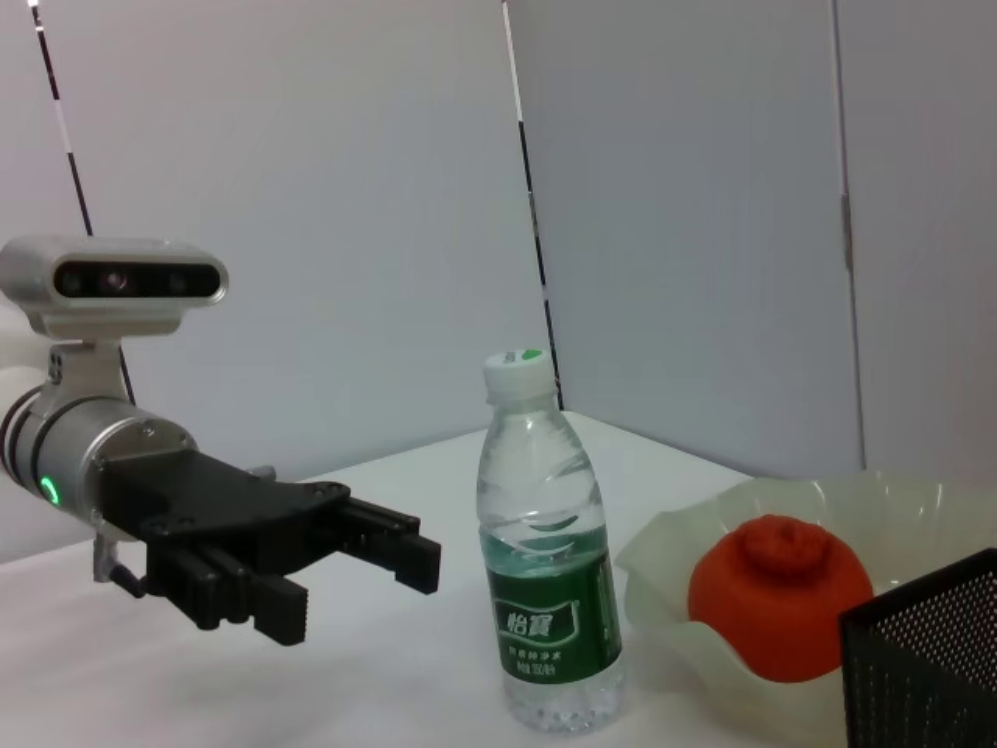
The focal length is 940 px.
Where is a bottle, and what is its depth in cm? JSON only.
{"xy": [546, 575], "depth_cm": 42.4}
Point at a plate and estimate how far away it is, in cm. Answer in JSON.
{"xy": [902, 513], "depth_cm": 52.7}
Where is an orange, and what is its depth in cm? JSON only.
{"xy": [778, 592], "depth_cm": 45.2}
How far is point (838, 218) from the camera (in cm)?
59.4
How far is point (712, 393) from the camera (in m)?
0.755
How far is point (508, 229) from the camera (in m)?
0.945
